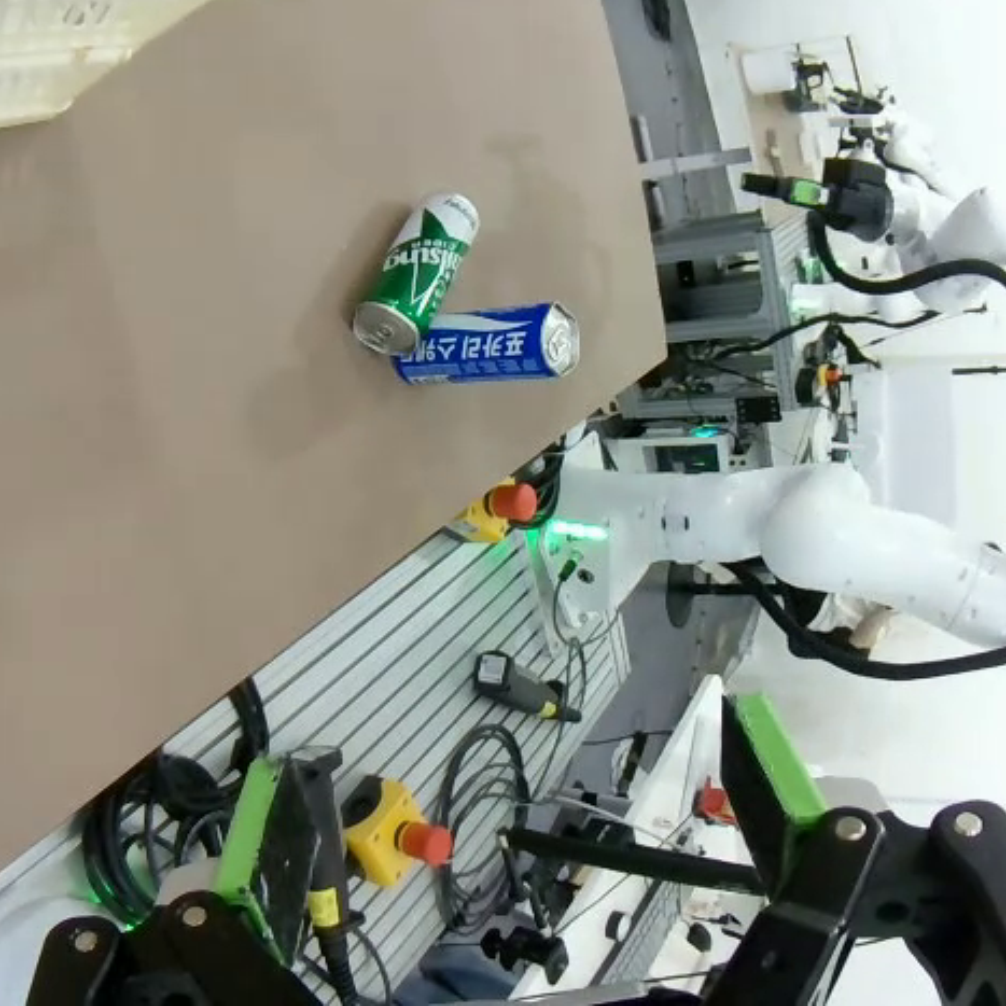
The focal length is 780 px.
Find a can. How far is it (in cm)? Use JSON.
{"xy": [390, 322], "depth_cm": 51.4}
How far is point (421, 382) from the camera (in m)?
0.581
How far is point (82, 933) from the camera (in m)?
0.085
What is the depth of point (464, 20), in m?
0.612
